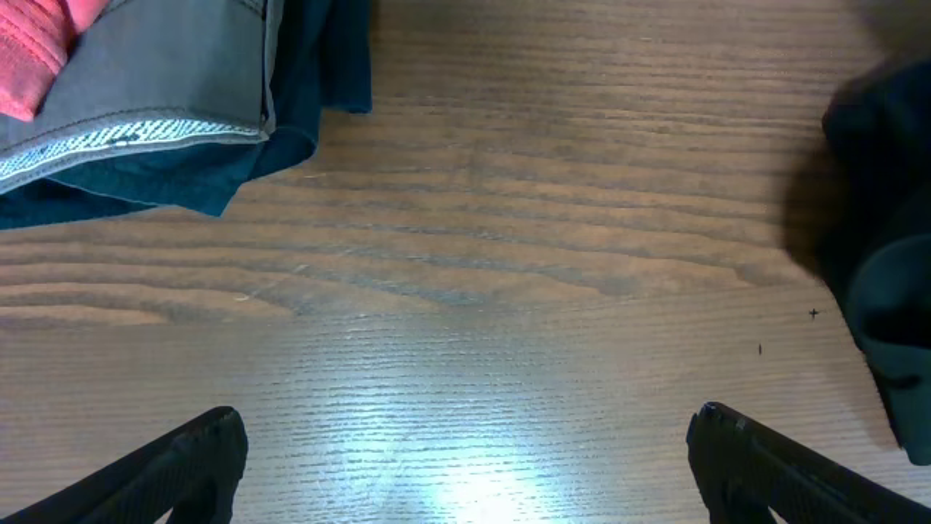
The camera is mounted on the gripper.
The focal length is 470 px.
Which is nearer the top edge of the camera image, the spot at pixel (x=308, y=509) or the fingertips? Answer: The fingertips.
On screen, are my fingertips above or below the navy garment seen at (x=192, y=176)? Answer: Below.
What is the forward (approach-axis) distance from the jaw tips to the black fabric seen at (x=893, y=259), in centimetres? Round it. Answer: ~12 cm.
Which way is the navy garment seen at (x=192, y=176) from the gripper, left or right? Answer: Left.
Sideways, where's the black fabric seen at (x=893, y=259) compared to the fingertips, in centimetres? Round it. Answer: 19 cm to the right.
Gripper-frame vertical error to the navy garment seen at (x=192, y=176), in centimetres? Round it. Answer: 2 cm up.
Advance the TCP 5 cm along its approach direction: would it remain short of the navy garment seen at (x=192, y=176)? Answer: Yes.
